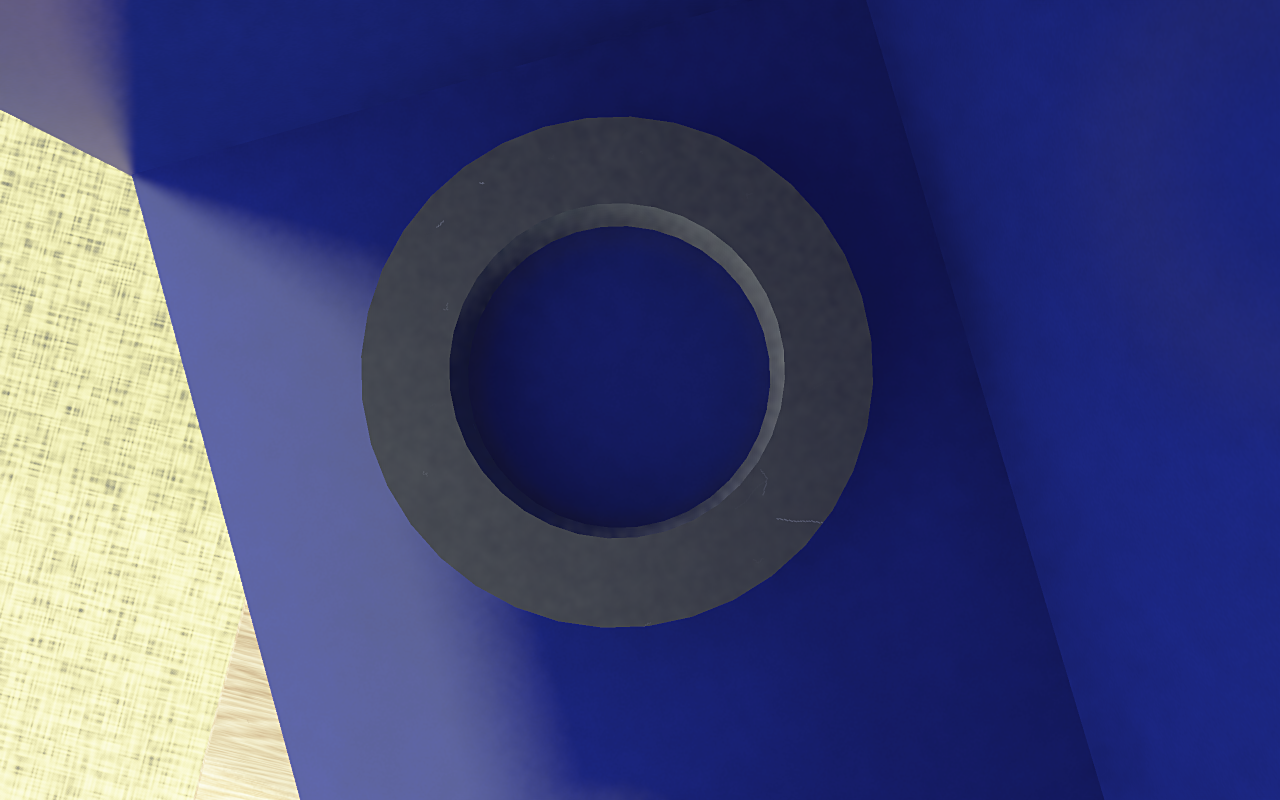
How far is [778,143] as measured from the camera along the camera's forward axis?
0.24 metres

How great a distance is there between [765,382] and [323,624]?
0.413ft

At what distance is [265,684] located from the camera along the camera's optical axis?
50.7 centimetres

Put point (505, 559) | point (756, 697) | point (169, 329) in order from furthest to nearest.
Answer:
point (169, 329)
point (756, 697)
point (505, 559)

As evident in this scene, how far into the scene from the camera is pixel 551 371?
0.787 feet

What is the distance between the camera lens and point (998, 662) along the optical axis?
23.7 cm

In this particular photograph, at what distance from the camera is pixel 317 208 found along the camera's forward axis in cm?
24.1

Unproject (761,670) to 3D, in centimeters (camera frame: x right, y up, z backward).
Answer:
(3.0, -6.7, -23.7)

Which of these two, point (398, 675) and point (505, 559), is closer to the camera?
point (505, 559)

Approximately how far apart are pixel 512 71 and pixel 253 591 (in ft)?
0.48

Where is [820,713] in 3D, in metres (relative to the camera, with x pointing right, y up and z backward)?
(0.045, -0.078, -0.237)

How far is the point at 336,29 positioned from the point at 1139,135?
0.504ft

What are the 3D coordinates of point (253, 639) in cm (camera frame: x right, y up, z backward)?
(-20.6, -12.7, -50.7)

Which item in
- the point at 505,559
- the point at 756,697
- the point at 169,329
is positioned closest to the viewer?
the point at 505,559

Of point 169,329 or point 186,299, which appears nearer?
point 186,299

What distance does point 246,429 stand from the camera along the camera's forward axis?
23.9cm

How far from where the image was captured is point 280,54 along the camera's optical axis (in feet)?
0.66

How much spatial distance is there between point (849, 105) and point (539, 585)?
142mm

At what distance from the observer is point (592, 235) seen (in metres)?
0.24

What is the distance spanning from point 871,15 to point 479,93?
4.00 inches

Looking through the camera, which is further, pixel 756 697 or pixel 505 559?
pixel 756 697

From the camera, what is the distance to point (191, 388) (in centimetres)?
23.9

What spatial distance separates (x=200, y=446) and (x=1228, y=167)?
129.5cm
